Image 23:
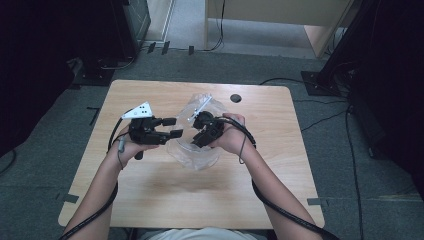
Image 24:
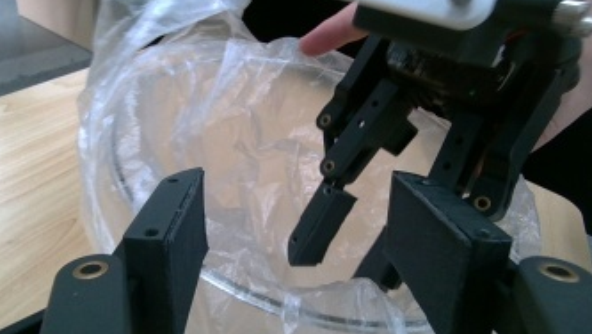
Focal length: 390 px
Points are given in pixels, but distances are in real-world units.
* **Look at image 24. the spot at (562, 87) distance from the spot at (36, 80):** 1.827 m
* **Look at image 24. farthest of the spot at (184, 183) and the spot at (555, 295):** the spot at (184, 183)
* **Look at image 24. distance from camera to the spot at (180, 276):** 0.079 m
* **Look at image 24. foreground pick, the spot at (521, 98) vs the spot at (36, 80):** the spot at (521, 98)
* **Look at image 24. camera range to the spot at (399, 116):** 0.183 m
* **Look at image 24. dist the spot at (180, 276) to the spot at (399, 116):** 0.134 m
